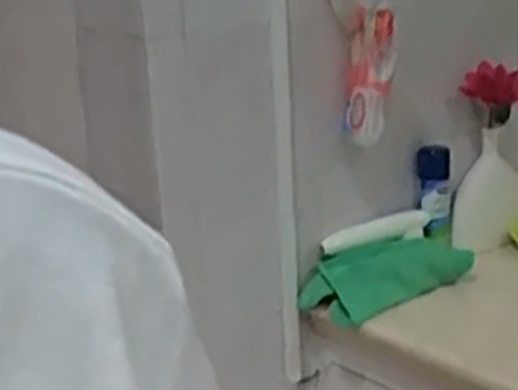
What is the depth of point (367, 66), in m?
1.35
